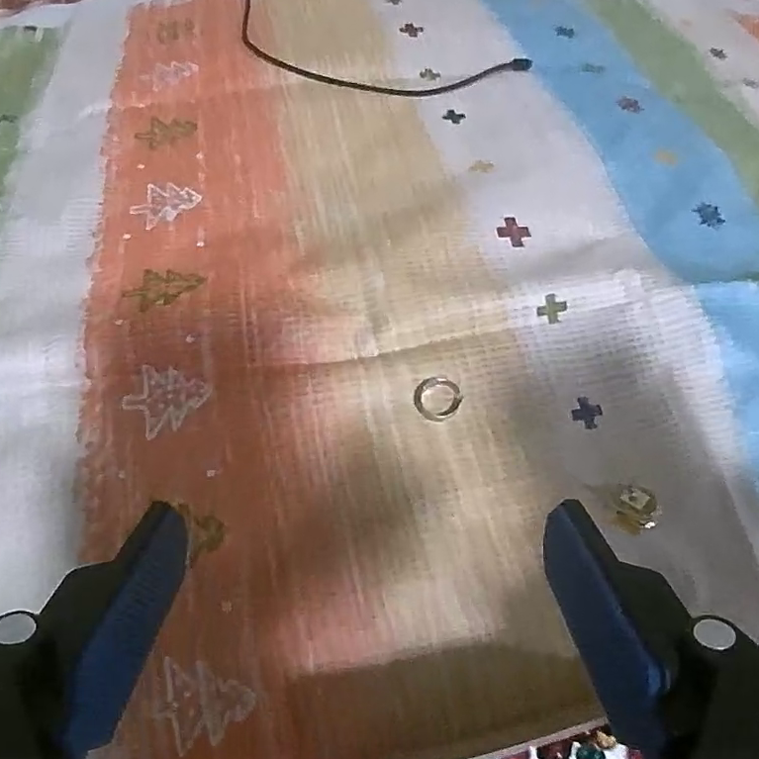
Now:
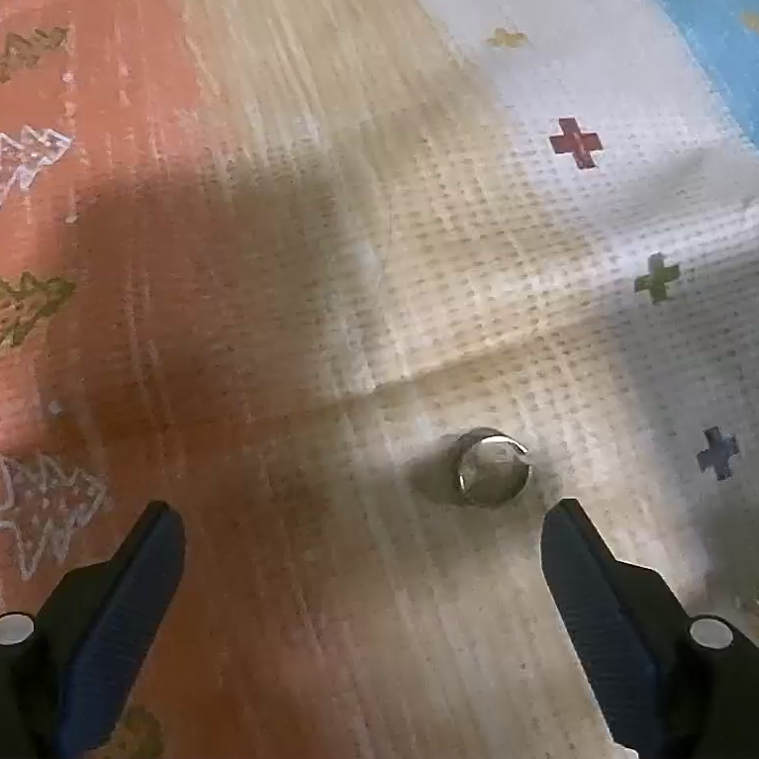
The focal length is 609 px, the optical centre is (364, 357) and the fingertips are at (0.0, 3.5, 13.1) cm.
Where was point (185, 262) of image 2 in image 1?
[274, 274]
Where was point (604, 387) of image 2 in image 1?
[511, 364]
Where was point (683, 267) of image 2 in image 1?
[569, 303]
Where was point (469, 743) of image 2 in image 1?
[416, 554]
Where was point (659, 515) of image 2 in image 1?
[543, 441]
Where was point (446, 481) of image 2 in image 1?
[413, 403]
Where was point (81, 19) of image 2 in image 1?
[206, 118]
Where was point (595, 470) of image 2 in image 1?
[501, 409]
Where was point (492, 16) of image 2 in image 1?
[475, 151]
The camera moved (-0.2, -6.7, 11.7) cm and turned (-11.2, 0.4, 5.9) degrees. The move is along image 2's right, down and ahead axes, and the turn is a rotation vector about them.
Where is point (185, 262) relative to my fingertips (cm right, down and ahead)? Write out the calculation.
Same point in image 1: (274, 274)
Lens distortion: small
Corrected for the turn = (274, 274) rotated by (11.2, -0.4, -5.9) degrees = (251, 158)
Shift in y = 158 − 262 = -104 px
Pixels from centre = 158 − 357 = -199 px
Depth = (focal length × move down − pixels from centre × move ahead) ÷ shift = (609 × (-6.7) − (-199) × 11.7) ÷ (-104) = (-4080.3 − (-2328.3)) ÷ (-104) = -1752 ÷ (-104) = 16.8 cm
Right of the camera ≈ -5.1 cm
Down from the camera ≈ -2.7 cm
From the fingertips = (right, down, depth) − fingertips = (-5.1, -2.7, 16.8) − (0.0, 3.5, 13.1) = (-5.1, -6.2, 3.7) cm
Between the fingers? no
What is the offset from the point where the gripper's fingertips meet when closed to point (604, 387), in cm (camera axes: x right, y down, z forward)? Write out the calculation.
Same point in image 1: (511, 364)
Lens distortion: small
Corrected for the turn = (511, 364) rotated by (11.2, -0.4, -5.9) degrees = (503, 229)
Shift in y = 229 − 387 = -158 px
Pixels from centre = 229 − 357 = -128 px
Depth = (focal length × move down − pixels from centre × move ahead) ÷ shift = (609 × (-6.7) − (-128) × 11.7) ÷ (-158) = (-4080.3 − (-1497.6)) ÷ (-158) = -2582.7 ÷ (-158) = 16.3 cm
Right of the camera ≈ 6.8 cm
Down from the camera ≈ 0.8 cm
From the fingertips = (right, down, depth) − fingertips = (6.8, 0.8, 16.3) − (0.0, 3.5, 13.1) = (6.8, -2.7, 3.2) cm
Between the fingers? no
